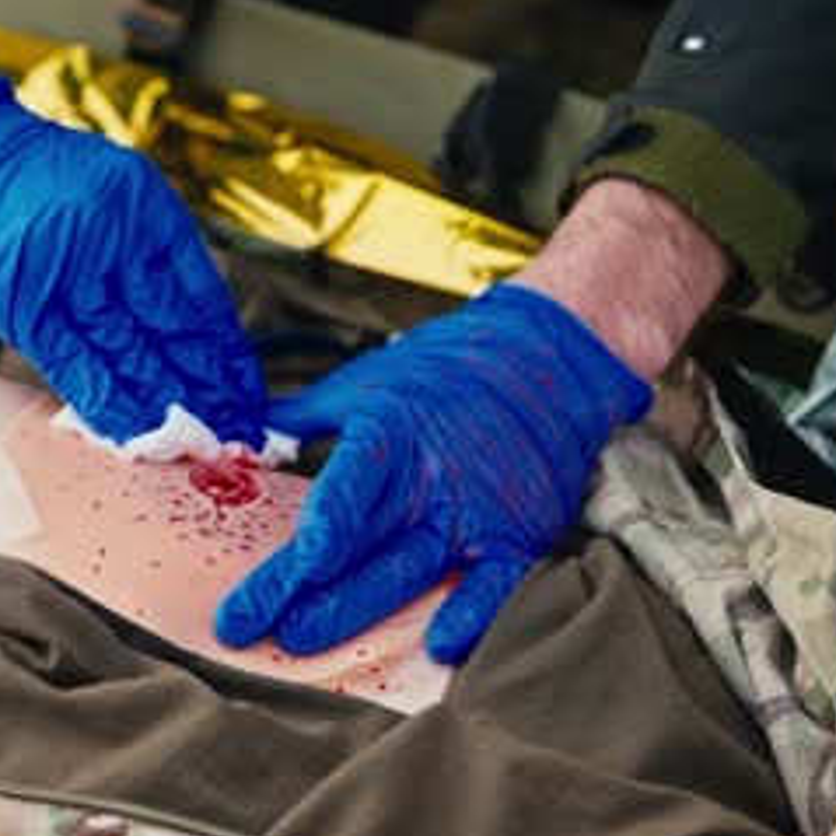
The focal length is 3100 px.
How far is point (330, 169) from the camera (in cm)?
153.5
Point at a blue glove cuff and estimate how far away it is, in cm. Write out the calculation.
Position in the image: (571, 351)
Endpoints: (498, 285), (645, 411)
Size in the image = √((645 - 498)² + (411 - 285)²) = 194 px
Real size ≈ 7.9 cm
Depth = focal length × real size / size in the image = 3100 × 7.9 / 194 = 126.2 cm
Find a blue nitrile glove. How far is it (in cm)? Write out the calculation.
Position in the image: (438, 473)
Endpoints: (232, 645), (589, 330)
Size in the image = √((589 - 232)² + (645 - 330)²) = 476 px
Real size ≈ 18.7 cm
Depth = focal length × real size / size in the image = 3100 × 18.7 / 476 = 121.8 cm
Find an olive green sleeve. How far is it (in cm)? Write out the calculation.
Position in the image: (704, 183)
Endpoints: (610, 124), (799, 246)
Size in the image = √((799 - 610)² + (246 - 124)²) = 225 px
Real size ≈ 9.5 cm
Depth = focal length × real size / size in the image = 3100 × 9.5 / 225 = 130.9 cm
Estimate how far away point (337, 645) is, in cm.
118.0
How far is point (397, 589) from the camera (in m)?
1.195
